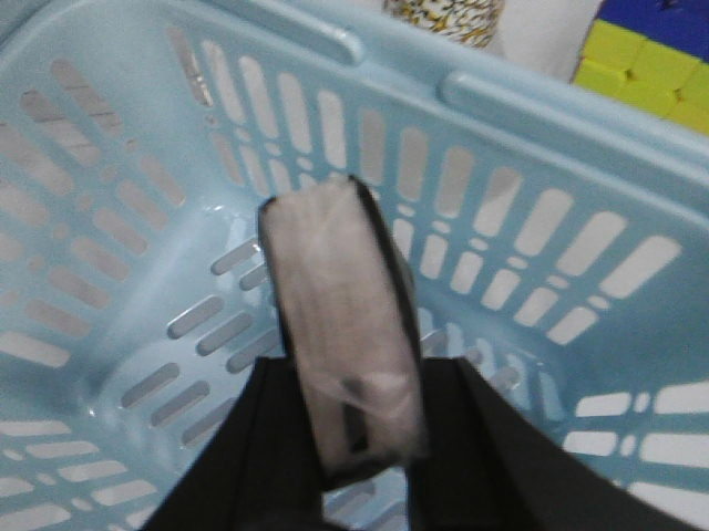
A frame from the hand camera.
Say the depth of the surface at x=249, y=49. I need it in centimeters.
21.9 cm
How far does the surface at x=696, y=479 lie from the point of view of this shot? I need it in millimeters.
171 mm
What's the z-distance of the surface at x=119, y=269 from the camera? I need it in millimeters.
320 mm
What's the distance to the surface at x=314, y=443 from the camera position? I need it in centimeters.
8.8 cm
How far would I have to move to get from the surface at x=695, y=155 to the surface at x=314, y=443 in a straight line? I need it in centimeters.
14.6 cm
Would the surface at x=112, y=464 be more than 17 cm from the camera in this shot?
yes
